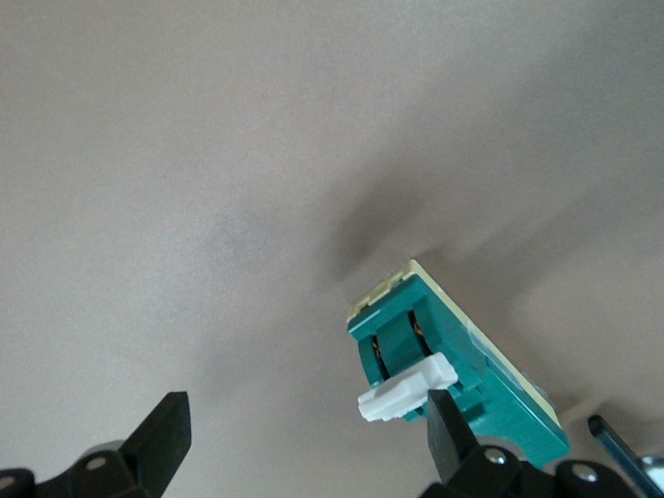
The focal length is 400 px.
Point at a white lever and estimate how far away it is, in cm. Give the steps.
Position in the image: (407, 389)
Opposite edges: (362, 417), (451, 366)
Apparent size = √((451 − 362)² + (417 − 366)²) = 103 px
Physical size ≈ 4.3 cm
Distance from the camera = focal length × physical size ÷ apparent size = 400 × 4.3 ÷ 103 = 16.7 cm
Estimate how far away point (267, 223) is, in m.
0.204
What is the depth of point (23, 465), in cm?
30.4
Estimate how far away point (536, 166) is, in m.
0.176
